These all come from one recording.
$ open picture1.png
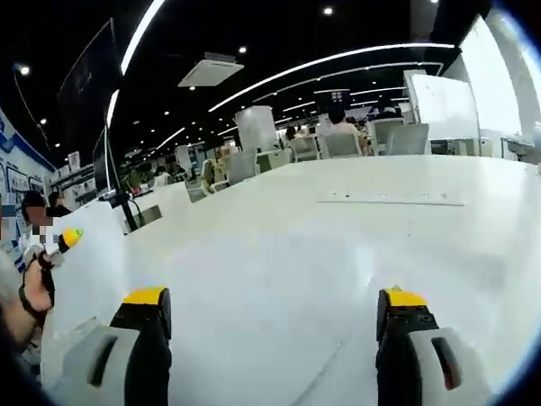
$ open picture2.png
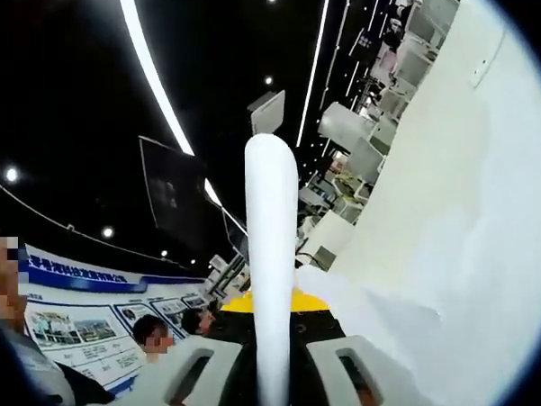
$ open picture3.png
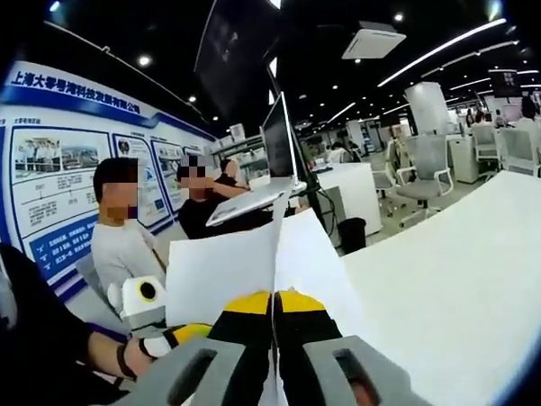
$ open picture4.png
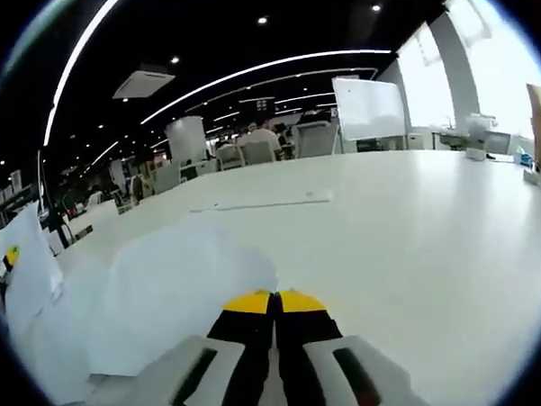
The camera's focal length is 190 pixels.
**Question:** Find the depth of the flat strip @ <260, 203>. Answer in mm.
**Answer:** 353 mm.

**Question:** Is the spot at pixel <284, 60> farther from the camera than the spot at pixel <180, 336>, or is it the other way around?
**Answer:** The spot at pixel <284, 60>.

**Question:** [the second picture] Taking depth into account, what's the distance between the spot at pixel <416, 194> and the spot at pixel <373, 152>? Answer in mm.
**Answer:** 1933 mm.

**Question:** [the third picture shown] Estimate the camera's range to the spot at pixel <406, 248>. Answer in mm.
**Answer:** 288 mm.

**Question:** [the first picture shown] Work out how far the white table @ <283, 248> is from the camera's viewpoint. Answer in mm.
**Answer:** 231 mm.

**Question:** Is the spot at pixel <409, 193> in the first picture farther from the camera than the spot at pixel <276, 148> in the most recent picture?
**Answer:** No.

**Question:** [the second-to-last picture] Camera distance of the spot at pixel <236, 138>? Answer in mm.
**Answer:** 4496 mm.

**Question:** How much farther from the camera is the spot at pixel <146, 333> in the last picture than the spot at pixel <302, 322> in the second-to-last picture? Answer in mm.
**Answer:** 23 mm.

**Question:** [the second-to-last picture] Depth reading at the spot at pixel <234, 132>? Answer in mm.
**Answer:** 4463 mm.

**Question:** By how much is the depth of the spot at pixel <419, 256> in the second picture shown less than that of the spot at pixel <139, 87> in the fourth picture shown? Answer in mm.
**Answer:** 2129 mm.

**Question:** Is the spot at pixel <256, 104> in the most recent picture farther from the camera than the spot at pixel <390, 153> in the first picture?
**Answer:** Yes.

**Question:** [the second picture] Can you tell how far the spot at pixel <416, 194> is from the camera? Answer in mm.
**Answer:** 233 mm.

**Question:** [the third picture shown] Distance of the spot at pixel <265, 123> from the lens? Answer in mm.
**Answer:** 703 mm.

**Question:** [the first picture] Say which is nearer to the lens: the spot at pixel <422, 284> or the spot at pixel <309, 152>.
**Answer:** The spot at pixel <422, 284>.

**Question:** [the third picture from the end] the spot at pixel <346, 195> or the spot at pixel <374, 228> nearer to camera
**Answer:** The spot at pixel <374, 228>.

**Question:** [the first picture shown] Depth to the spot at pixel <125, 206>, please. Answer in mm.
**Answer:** 666 mm.

